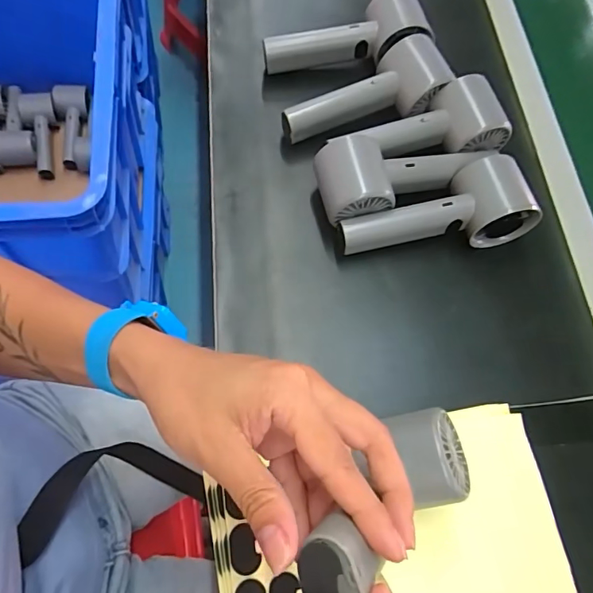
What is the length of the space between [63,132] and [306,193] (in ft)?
2.189

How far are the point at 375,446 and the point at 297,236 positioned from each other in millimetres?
218

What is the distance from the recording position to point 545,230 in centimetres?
40.7

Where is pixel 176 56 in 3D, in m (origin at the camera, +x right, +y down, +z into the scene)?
(-0.360, -0.718, 1.398)

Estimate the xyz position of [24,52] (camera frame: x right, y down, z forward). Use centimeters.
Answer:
(-45.5, -40.7, 78.2)

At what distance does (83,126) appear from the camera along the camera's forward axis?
0.842 m

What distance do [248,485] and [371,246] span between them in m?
0.236

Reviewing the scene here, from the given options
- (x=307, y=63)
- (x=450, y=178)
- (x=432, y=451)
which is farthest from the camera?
(x=307, y=63)

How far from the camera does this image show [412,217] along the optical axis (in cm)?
37.3

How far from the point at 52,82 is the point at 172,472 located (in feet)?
2.385

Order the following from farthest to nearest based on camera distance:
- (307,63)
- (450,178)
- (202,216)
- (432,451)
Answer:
(202,216)
(307,63)
(450,178)
(432,451)

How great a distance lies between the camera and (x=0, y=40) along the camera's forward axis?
0.765 m

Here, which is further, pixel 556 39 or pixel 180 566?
pixel 556 39

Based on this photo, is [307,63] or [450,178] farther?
[307,63]

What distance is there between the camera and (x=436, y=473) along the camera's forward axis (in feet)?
0.893

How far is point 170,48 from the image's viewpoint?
55.00 inches

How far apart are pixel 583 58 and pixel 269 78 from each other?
745mm

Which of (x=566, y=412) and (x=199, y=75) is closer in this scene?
(x=566, y=412)

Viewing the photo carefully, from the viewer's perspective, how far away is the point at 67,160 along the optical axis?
80.9 cm

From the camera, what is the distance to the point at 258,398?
0.201 metres

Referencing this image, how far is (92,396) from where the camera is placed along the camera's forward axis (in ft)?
1.547

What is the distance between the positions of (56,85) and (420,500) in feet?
2.940

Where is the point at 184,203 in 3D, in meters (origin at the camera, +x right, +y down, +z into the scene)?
(-0.292, -0.244, 1.223)
